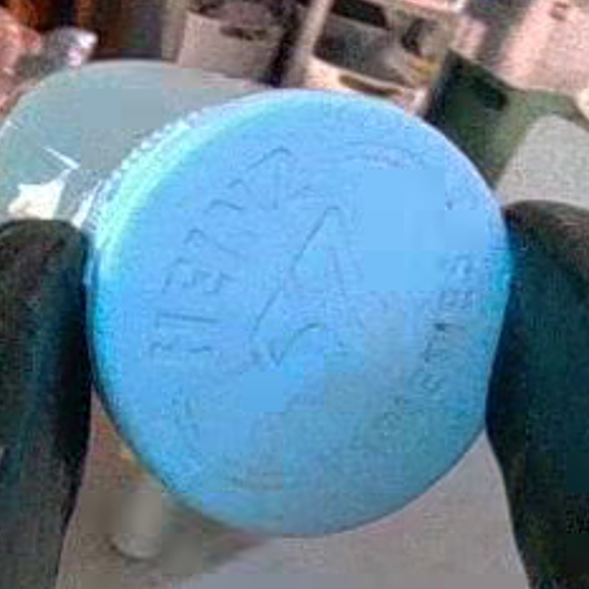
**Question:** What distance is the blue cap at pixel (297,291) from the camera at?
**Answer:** Its depth is about 3.5 inches.

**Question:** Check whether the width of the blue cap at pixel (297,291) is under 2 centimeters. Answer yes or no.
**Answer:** No

